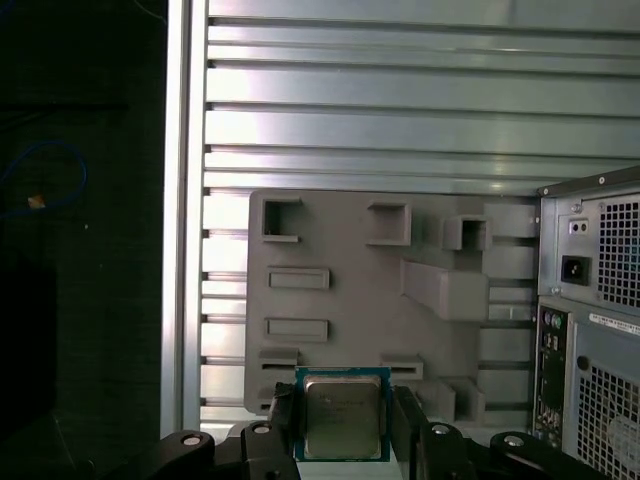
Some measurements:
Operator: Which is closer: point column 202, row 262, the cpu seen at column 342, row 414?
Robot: The cpu seen at column 342, row 414 is closest.
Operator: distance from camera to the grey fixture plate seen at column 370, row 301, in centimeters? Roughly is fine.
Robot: Maybe 37 centimeters.
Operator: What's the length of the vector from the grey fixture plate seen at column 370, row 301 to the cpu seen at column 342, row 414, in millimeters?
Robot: Just about 216 millimeters.
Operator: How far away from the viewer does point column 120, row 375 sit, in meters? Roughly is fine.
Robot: Roughly 1.21 meters.
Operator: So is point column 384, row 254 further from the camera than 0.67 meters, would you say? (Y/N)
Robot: N.
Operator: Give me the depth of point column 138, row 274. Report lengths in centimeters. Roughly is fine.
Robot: The depth is 121 centimeters.
